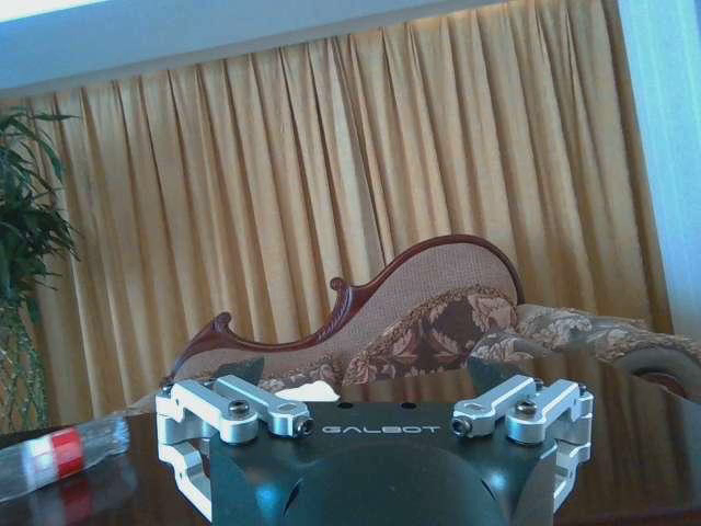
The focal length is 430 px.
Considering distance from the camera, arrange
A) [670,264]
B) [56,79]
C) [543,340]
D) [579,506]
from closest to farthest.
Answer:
[579,506]
[543,340]
[670,264]
[56,79]

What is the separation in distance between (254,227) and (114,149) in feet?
3.204

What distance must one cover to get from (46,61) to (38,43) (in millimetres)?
192

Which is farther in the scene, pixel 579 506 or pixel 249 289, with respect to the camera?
pixel 249 289

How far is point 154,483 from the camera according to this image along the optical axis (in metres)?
0.513

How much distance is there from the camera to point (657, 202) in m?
1.947

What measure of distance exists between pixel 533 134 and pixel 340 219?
1.214 metres

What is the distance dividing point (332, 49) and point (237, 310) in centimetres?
161.1

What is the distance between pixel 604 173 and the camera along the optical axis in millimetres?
2430

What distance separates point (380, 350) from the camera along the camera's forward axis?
1.689 metres

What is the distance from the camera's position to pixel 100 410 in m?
2.515

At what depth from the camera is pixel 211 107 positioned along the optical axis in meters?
2.532

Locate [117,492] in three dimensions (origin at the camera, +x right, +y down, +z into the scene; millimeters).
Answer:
(-272, 270, 507)

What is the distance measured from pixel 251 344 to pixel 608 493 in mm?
1773

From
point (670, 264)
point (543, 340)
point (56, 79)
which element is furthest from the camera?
point (56, 79)

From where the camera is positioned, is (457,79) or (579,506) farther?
(457,79)

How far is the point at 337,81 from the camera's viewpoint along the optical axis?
245.4 cm

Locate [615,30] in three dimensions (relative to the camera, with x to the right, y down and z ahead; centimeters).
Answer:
(150.3, -132.1, 237.5)

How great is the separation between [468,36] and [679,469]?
260.2cm

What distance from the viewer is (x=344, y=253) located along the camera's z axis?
2466 mm

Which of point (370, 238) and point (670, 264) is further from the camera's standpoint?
point (370, 238)

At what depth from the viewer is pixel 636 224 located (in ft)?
7.819

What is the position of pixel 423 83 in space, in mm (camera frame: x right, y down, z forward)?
(452, -1064, 2490)
